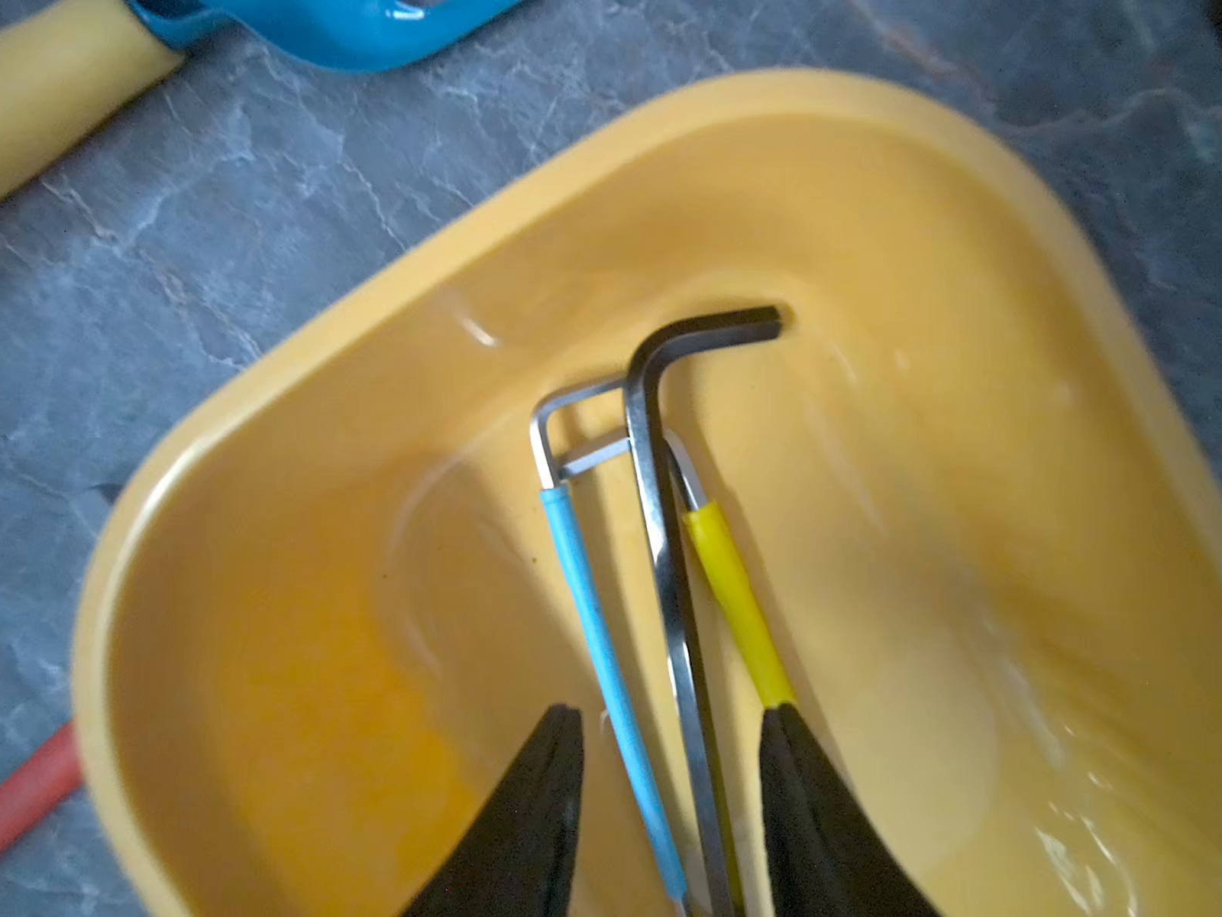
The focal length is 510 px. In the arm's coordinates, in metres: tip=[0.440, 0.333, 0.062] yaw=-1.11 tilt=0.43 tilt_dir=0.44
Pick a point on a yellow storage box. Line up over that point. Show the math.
Yellow storage box: at (485, 238)
Spot straight below the gripper: (666, 661)
Error right in the image ≈ -0.024 m
Error up in the image ≈ 0.078 m
Image right, in the arm's axes = (cos(yaw), sin(yaw)) = (cos(-1.11), sin(-1.11)) = (0.445, -0.896)
Image up, in the arm's axes = (-sin(yaw), cos(yaw)) = (0.896, 0.445)
Move = error right * image right + error up * image up = -0.024 * (0.445, -0.896) + 0.078 * (0.896, 0.445) = (0.059, 0.056) m
Goal = tip + move = (0.440, 0.333) + (0.059, 0.056) = (0.499, 0.389) m
Length of the move = sqrt(0.059^2 + 0.056^2) = 0.081 m
Lined up already (within 0.02 m)? 0.081 >= 0.02, so no
